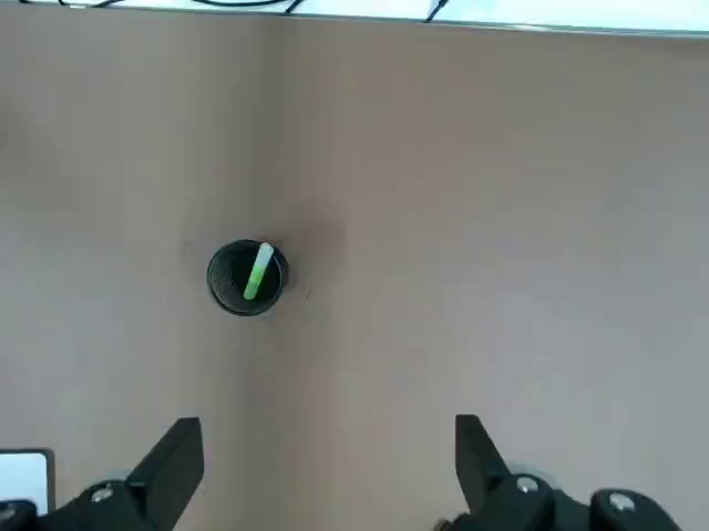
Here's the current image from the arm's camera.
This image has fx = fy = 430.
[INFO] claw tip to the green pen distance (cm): 36.1
